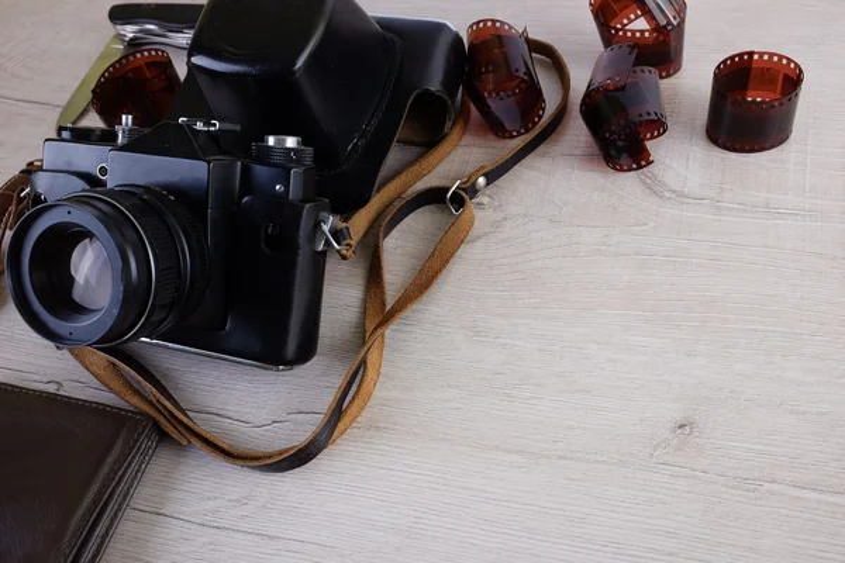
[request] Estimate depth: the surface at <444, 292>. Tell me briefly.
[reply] Approximately 26.5 inches.
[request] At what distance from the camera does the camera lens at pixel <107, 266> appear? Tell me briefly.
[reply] Depth: 23.6 inches.
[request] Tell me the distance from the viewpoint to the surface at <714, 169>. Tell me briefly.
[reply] Around 27.3 inches.
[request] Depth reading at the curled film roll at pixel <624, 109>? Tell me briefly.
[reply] Approximately 27.2 inches.
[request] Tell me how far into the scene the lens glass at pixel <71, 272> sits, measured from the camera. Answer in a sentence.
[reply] Its depth is about 23.8 inches.
